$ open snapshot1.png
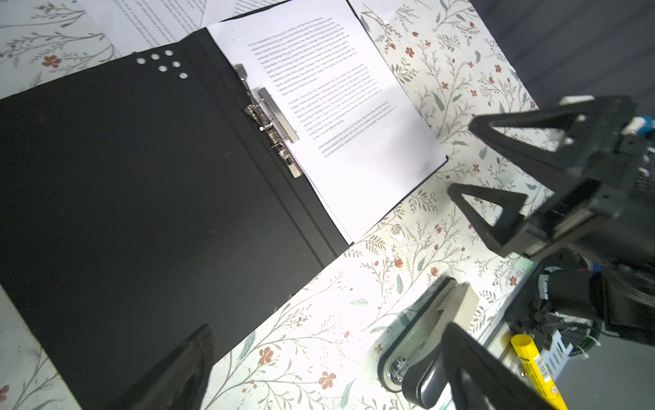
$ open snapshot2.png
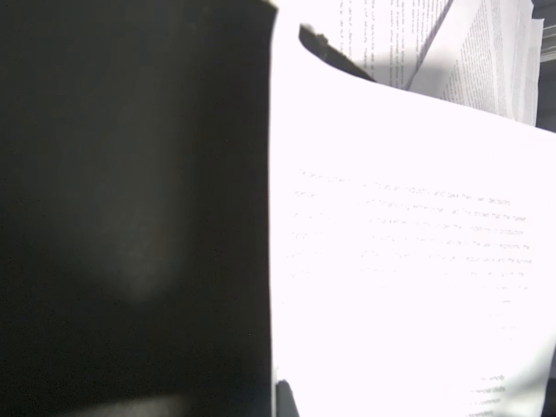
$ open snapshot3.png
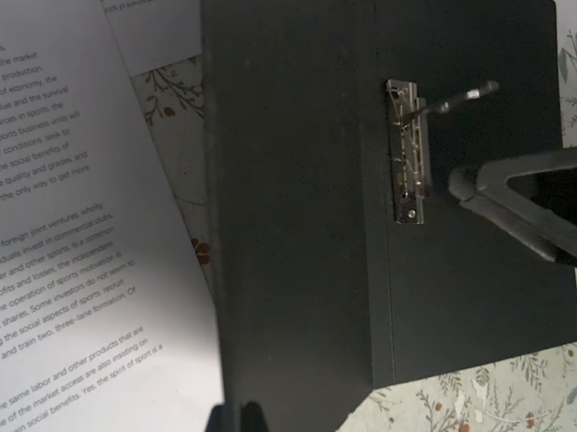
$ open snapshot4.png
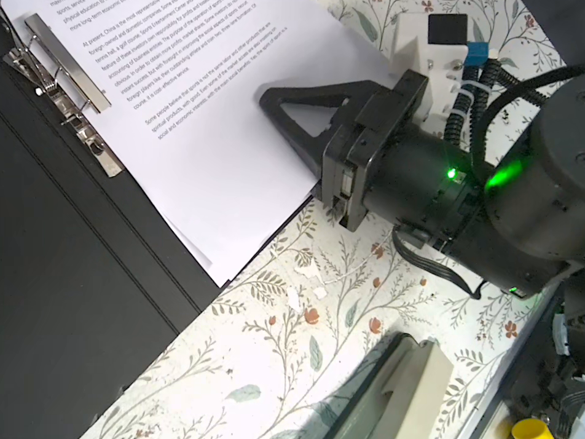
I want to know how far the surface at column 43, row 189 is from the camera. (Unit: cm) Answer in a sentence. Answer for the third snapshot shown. The range from the camera to the surface at column 43, row 189 is 18cm.
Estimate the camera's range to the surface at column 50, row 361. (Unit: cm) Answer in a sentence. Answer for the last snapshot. The surface at column 50, row 361 is at a depth of 22cm.
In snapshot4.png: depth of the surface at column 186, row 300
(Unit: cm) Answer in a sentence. From where the picture was taken, the surface at column 186, row 300 is about 27cm away.
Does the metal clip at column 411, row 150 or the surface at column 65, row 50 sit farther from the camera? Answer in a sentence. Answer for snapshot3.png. Between the metal clip at column 411, row 150 and the surface at column 65, row 50, the object deeper in the scene is the metal clip at column 411, row 150.
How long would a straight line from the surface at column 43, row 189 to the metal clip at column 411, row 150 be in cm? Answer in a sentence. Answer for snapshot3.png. The 3D distance between the surface at column 43, row 189 and the metal clip at column 411, row 150 comes to 25cm.
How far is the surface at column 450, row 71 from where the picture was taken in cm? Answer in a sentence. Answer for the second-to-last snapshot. The estimated depth of the surface at column 450, row 71 from the camera is 34cm.
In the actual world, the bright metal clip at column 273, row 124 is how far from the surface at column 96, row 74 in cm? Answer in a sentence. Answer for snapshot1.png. From the bright metal clip at column 273, row 124 to the surface at column 96, row 74 it is 18cm.
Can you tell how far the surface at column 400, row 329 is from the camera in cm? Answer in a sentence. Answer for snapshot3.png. The camera is separated from the surface at column 400, row 329 by 30cm.
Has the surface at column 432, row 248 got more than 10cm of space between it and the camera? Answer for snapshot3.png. yes
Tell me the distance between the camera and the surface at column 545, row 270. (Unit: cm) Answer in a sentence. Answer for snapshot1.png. From where the picture was taken, the surface at column 545, row 270 is about 37cm away.
